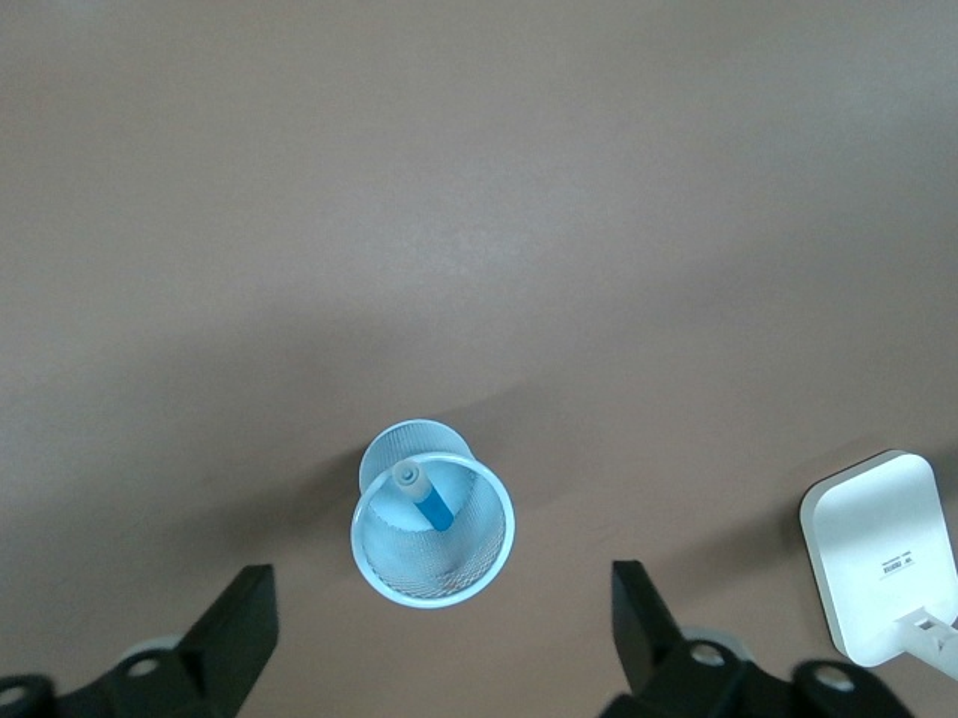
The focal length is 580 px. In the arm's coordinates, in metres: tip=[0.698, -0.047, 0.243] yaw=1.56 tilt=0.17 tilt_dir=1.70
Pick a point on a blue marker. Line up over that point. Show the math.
Blue marker: at (410, 477)
Going straight down, the gripper lands at: (405, 415)
Error right in the picture ≈ -0.003 m
Error up in the picture ≈ -0.012 m
Picture right, in the arm's axes = (cos(yaw), sin(yaw)) = (cos(1.56), sin(1.56)) = (0.011, 1.000)
Picture up, in the arm's axes = (-sin(yaw), cos(yaw)) = (-1.000, 0.011)
Move = error right * picture right + error up * picture up = -0.003 * (0.011, 1.000) + (-0.012) * (-1.000, 0.011) = (0.012, -0.003) m
New position = tip + move = (0.698, -0.047) + (0.012, -0.003) = (0.710, -0.050) m
Distance to move = sqrt(0.012^2 + (-0.003)^2) = 0.012 m
Lined up before moving (within 0.02 m)? 0.012 < 0.02, so yes
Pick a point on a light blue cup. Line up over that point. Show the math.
Light blue cup: at (430, 542)
Going straight down, the gripper lands at: (405, 415)
Error right in the picture ≈ 0.013 m
Error up in the picture ≈ -0.085 m
Picture right, in the arm's axes = (cos(yaw), sin(yaw)) = (cos(1.56), sin(1.56)) = (0.011, 1.000)
Picture up, in the arm's axes = (-sin(yaw), cos(yaw)) = (-1.000, 0.011)
Move = error right * picture right + error up * picture up = 0.013 * (0.011, 1.000) + (-0.085) * (-1.000, 0.011) = (0.085, 0.012) m
New position = tip + move = (0.698, -0.047) + (0.085, 0.012) = (0.783, -0.035) m
Distance to move = sqrt(0.085^2 + 0.012^2) = 0.086 m
Lined up before moving (within 0.02 m)? 0.086 >= 0.02, so no
